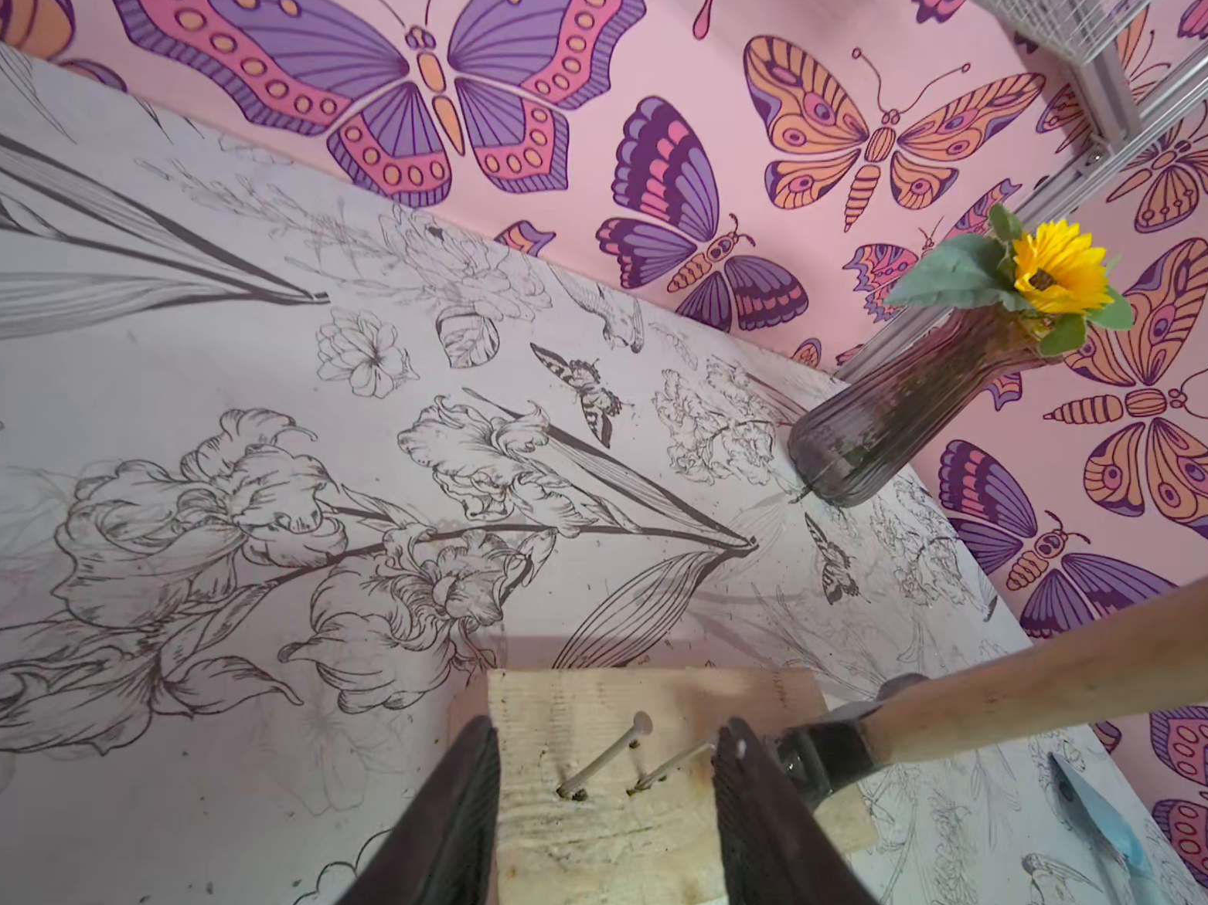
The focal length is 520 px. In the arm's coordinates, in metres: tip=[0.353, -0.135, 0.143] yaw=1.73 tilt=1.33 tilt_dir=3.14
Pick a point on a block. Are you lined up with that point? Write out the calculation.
Block: at (658, 686)
Spot straight below the gripper: (386, 882)
Gap right in the picture: about 0.089 m
Gap up in the picture: about 0.069 m
Picture right, in the arm's axes = (cos(yaw), sin(yaw)) = (cos(1.73), sin(1.73)) = (-0.159, 0.987)
Picture up, in the arm's axes = (-sin(yaw), cos(yaw)) = (-0.987, -0.159)
Move = gap right * picture right + gap up * picture up = 0.089 * (-0.159, 0.987) + 0.069 * (-0.987, -0.159) = (-0.082, 0.077) m
New position = tip + move = (0.353, -0.135) + (-0.082, 0.077) = (0.271, -0.058) m
Distance to move = sqrt((-0.082)^2 + 0.077^2) = 0.112 m
Lined up (within 0.02 m)? 0.112 >= 0.02, so no
